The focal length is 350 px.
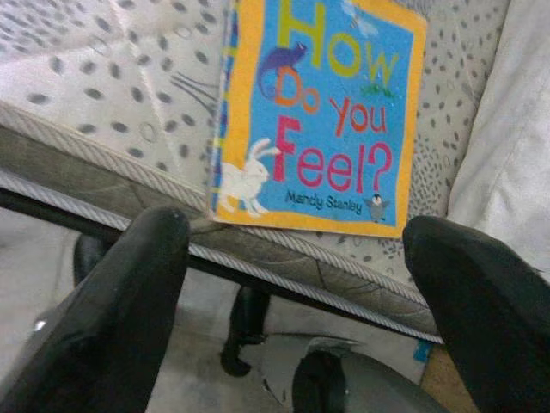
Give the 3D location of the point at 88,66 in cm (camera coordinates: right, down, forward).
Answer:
(-10.8, -7.9, 19.4)

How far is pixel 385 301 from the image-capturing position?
31.2 centimetres

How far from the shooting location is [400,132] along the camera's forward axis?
0.931ft

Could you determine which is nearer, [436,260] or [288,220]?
[436,260]

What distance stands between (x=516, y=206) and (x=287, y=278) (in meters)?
0.180

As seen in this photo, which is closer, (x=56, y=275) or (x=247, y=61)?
(x=247, y=61)

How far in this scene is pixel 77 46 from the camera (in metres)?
0.191

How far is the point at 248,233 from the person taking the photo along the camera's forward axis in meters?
0.243

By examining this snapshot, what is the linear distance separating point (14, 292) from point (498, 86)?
0.679 metres

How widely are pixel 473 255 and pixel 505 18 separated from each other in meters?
0.383

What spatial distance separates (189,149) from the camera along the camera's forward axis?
21.8 centimetres

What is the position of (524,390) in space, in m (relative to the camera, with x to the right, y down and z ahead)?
(0.042, 0.032, 0.061)

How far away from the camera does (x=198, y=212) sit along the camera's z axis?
0.745ft

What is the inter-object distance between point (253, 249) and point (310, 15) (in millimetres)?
170

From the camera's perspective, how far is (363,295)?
304mm

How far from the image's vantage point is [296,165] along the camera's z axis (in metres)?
0.241

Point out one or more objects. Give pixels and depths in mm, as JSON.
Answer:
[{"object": "book", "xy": [321, 121], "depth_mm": 248}]

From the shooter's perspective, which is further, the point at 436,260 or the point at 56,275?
the point at 56,275
